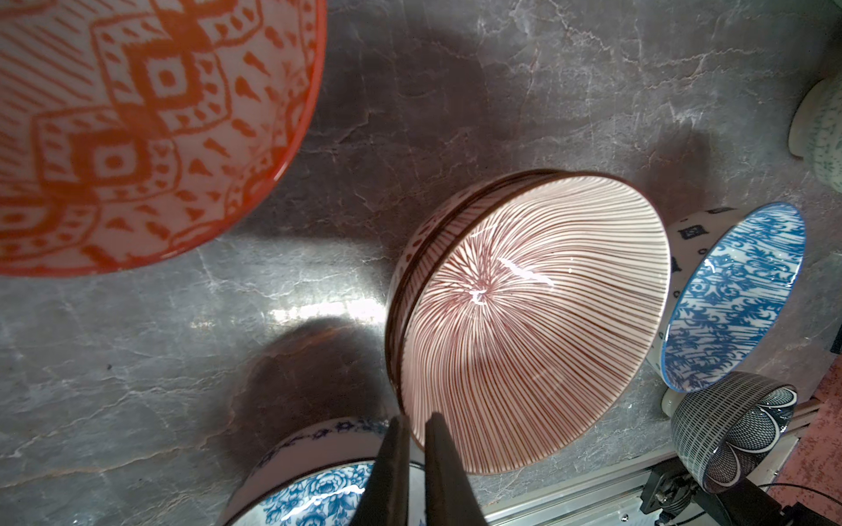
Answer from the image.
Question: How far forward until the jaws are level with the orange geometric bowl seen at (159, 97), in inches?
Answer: Looks like 1.9in.

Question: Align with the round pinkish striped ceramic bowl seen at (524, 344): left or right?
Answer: It's right for the round pinkish striped ceramic bowl seen at (524, 344).

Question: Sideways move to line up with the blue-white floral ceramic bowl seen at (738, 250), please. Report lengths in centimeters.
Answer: I'd say 22.5cm to the right.

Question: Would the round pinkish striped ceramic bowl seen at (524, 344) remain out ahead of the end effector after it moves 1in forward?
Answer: Yep

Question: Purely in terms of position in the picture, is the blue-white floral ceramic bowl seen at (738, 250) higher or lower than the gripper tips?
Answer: The blue-white floral ceramic bowl seen at (738, 250) is higher in the picture.

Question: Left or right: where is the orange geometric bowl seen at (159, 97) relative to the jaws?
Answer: It's left for the orange geometric bowl seen at (159, 97).

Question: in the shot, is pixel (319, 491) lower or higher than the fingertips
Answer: In the shot, pixel (319, 491) appears lower than the fingertips.

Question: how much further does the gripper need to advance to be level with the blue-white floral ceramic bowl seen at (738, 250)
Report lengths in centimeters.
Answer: 12.5cm or so.

